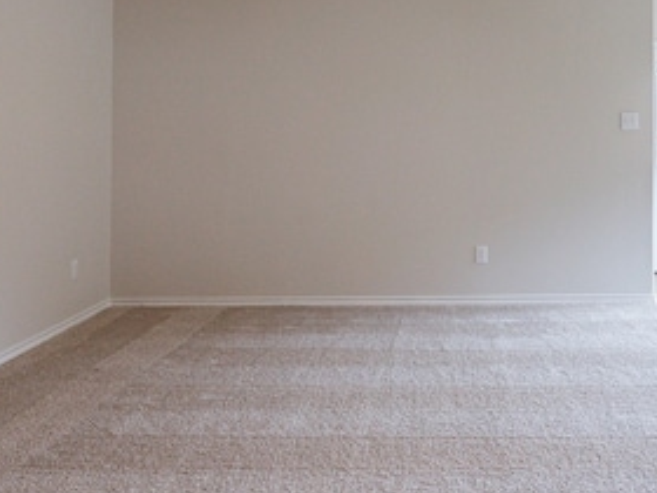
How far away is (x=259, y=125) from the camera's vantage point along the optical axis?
482cm

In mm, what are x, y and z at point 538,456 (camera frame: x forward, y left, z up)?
(2417, -755, -738)

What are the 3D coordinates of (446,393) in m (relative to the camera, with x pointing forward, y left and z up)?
(3.08, -0.55, -0.65)

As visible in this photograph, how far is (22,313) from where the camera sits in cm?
397

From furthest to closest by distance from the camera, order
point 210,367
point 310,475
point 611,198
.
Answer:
point 611,198 → point 210,367 → point 310,475

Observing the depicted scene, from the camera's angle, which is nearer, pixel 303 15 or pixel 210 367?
pixel 210 367

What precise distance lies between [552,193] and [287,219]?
1893mm

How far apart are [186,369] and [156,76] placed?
2256mm

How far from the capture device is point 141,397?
320cm

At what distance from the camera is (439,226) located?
479 cm

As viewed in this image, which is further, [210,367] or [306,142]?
[306,142]

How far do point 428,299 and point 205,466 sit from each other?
2.65m

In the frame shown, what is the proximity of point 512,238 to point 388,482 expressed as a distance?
2.81 meters

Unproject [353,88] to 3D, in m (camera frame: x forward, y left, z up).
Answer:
(4.73, -0.19, 1.13)

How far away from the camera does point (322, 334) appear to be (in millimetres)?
4145

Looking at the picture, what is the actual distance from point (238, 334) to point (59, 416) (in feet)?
4.40

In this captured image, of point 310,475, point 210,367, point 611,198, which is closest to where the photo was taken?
point 310,475

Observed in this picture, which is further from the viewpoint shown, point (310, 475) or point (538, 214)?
point (538, 214)

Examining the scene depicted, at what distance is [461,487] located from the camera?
2232 millimetres

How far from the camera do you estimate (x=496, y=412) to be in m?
2.84

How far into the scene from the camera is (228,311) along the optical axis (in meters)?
4.83

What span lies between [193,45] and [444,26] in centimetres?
176

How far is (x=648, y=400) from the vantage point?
2.88 metres
